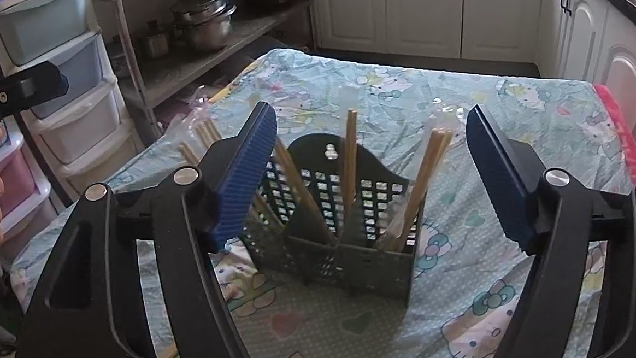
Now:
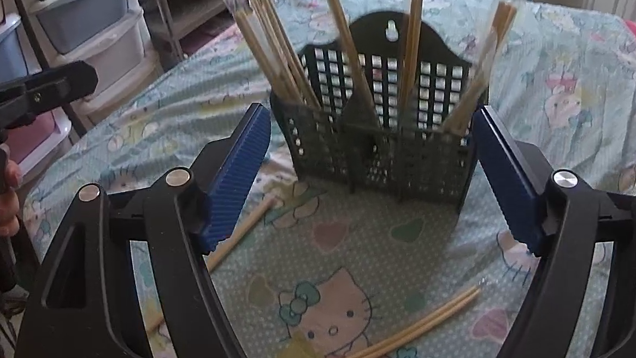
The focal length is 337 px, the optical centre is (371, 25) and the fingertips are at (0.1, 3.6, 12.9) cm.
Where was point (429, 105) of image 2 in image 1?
[374, 212]
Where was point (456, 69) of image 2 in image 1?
[395, 185]
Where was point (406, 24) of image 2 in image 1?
[343, 146]
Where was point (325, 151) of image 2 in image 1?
[281, 249]
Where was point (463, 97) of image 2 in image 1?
[400, 214]
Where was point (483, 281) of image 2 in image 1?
out of view
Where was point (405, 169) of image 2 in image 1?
[351, 272]
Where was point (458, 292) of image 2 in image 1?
out of view
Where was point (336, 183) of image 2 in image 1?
[292, 276]
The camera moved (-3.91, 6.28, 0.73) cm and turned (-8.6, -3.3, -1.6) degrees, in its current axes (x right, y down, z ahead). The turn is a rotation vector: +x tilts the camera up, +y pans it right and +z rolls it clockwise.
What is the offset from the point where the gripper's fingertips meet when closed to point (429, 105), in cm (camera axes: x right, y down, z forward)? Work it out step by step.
Match in image 1: (374, 212)
Lens distortion: too large to triangulate
Depth: about 30.9 cm
Right of the camera: about 5.5 cm
Down from the camera: about 7.6 cm
Offset = (right, down, depth) - fingertips = (5.5, 7.6, 30.9) - (0.1, 3.6, 12.9) = (5.4, 4.0, 18.0) cm
Between the fingers? no
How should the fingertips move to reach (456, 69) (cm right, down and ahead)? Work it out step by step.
Match in image 1: (395, 185)
Lens distortion: too large to triangulate
Depth: about 28.7 cm
Right of the camera: about 7.5 cm
Down from the camera: about 3.8 cm
Offset = (right, down, depth) - fingertips = (7.5, 3.8, 28.7) - (0.1, 3.6, 12.9) = (7.4, 0.2, 15.8) cm
Between the fingers? no
